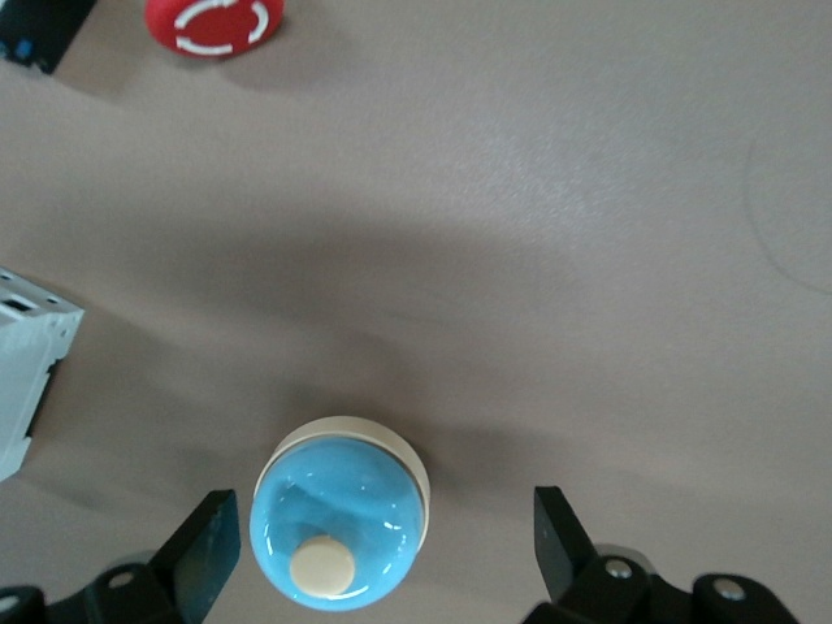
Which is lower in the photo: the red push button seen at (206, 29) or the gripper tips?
the gripper tips
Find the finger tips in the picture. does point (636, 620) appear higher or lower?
lower
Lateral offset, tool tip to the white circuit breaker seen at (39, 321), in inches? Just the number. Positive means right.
-4.3
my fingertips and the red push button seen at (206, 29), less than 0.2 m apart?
yes
